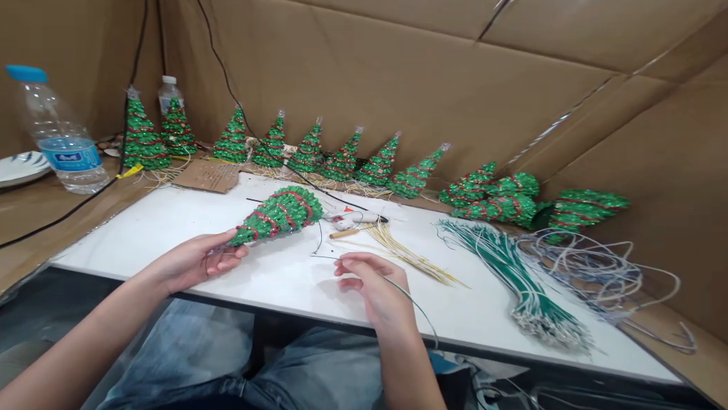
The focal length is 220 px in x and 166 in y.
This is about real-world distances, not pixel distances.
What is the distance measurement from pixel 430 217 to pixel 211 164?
564 mm

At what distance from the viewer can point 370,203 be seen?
0.56m

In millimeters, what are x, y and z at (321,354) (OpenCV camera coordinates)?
(-72, 347, 381)

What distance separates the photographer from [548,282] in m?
0.54

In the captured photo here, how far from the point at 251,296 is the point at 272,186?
13.66 inches

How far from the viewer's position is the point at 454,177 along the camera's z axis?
0.84 meters

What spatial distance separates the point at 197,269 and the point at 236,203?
20.9cm

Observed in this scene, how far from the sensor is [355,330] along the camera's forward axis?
29.5cm

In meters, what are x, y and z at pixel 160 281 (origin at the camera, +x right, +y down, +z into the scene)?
(-0.199, 0.104, 0.166)

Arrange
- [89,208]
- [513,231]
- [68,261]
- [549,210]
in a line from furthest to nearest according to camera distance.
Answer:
[549,210] → [513,231] → [89,208] → [68,261]

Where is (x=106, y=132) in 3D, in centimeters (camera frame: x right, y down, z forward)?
(-55.2, -22.1, 32.7)

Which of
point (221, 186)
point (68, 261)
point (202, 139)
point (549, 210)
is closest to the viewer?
point (68, 261)

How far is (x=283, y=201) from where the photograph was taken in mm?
320

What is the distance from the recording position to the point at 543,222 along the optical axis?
2.670ft

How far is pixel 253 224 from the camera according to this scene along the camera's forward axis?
0.874 ft

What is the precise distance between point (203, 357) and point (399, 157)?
0.77 m

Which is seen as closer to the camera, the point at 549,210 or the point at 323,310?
the point at 323,310

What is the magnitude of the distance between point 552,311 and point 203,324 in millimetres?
496

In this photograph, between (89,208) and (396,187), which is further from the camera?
(396,187)

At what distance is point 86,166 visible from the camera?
20.9cm

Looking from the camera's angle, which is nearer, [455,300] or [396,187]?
[455,300]

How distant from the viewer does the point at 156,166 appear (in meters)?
0.35

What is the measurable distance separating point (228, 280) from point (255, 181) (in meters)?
0.34
